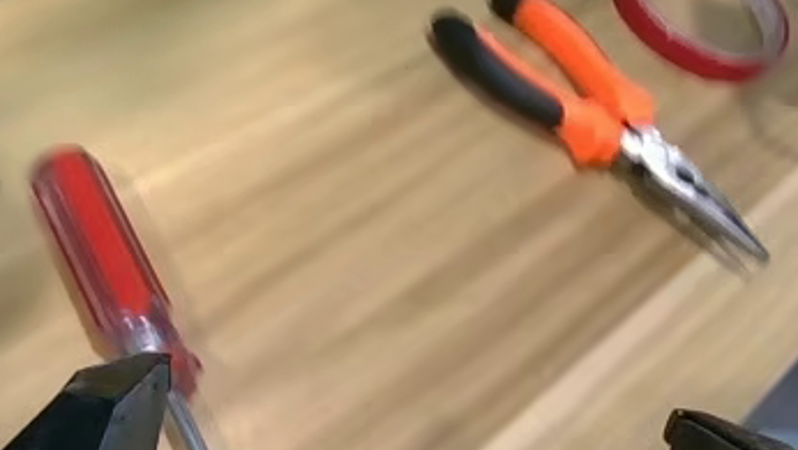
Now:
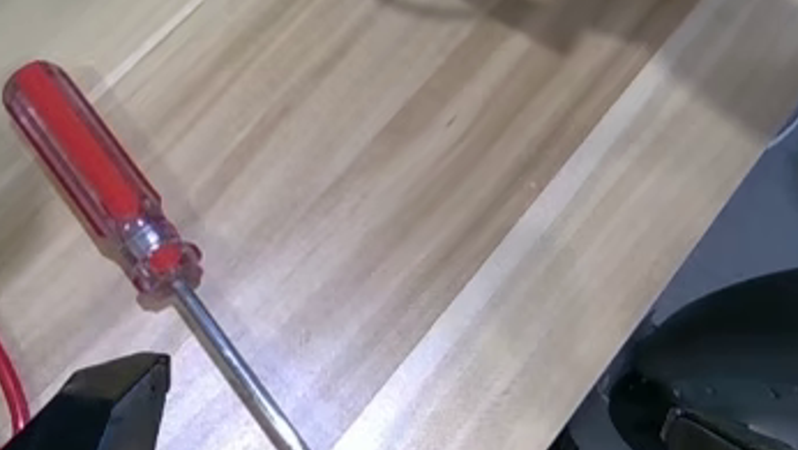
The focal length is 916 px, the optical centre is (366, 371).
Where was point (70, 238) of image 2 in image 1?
[62, 328]
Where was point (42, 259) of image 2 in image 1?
[27, 343]
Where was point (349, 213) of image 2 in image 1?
[360, 362]
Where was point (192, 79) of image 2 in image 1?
[224, 204]
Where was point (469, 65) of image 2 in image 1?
[499, 249]
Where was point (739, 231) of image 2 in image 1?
out of view
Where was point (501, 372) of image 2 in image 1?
out of view
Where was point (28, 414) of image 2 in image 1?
out of view
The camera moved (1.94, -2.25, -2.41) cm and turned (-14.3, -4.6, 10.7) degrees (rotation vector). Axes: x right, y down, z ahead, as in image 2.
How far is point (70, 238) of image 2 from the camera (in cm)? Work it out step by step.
Same point in image 1: (62, 328)
Lens distortion: small
Without the rotation = (62, 328) rotated by (14.3, 4.6, -10.7) degrees = (108, 149)
Disparity in y = 149 - 238 = -89 px
Pixels from centre = 149 - 371 = -222 px
Depth = (focal length · move down - pixels from centre · move ahead) / disparity = (916 · (-2.25) - (-222) · (-2.41)) / (-89) = (-2061 - 535.02) / (-89) = -2596.02 / (-89) = 29.2 cm
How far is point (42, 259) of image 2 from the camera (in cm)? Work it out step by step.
Same point in image 1: (27, 343)
Lens distortion: small
Without the rotation = (27, 343) rotated by (14.3, 4.6, -10.7) degrees = (79, 171)
Disparity in y = 171 - 259 = -88 px
Pixels from centre = 171 - 371 = -200 px
Depth = (focal length · move down - pixels from centre · move ahead) / disparity = (916 · (-2.25) - (-200) · (-2.41)) / (-88) = (-2061 - 482) / (-88) = -2543 / (-88) = 28.9 cm
